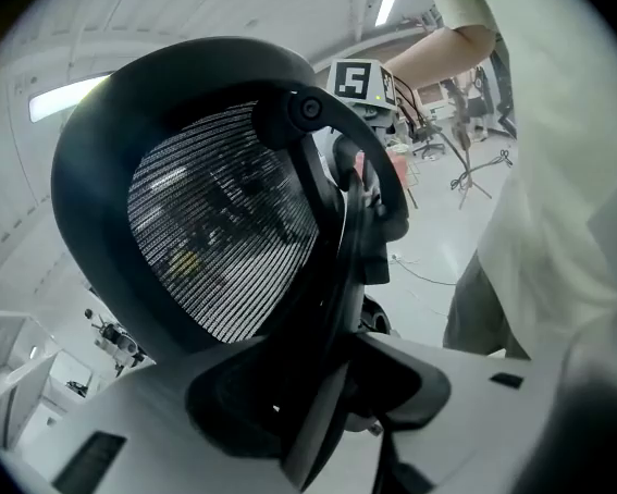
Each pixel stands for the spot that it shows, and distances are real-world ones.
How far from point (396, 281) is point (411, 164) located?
2.383 m

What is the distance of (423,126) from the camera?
2.261m

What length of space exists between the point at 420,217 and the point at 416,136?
6.991ft

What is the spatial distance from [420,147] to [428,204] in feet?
6.898

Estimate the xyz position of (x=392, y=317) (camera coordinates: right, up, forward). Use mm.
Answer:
(581, -485, 1003)

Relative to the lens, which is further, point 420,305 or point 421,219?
point 421,219

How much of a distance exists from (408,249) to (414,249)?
4.8cm

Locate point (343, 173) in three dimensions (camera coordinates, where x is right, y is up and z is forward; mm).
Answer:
(61, 131, 275)

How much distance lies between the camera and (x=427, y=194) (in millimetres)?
1723

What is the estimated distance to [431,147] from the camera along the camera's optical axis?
8.197 ft

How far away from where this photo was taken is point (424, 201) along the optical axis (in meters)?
1.650

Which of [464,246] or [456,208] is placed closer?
[464,246]

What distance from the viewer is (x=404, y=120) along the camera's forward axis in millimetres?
2444

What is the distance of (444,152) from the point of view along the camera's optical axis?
7.364 feet

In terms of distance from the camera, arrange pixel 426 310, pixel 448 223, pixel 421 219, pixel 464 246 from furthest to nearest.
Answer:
1. pixel 421 219
2. pixel 448 223
3. pixel 464 246
4. pixel 426 310

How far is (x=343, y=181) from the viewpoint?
10.92 inches

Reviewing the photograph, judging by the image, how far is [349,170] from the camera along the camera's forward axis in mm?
281

